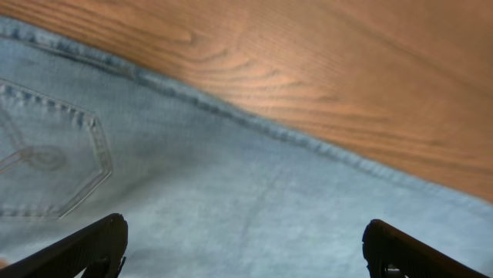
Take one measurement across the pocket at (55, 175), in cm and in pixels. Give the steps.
True size ≈ 12.2 cm
Edges: (55, 100), (55, 217)
Size in pixels = 217 - 100 = 117 px
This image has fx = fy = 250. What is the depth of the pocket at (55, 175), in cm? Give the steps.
Distance = focal length * true size / size in pixels = 250 * 12.2 / 117 = 26.1 cm
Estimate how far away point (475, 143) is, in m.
0.371
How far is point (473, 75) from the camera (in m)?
0.347
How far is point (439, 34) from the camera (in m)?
0.322
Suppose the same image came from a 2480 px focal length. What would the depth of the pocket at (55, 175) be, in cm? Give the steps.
Distance = focal length * true size / size in pixels = 2480 * 12.2 / 117 = 258.6 cm
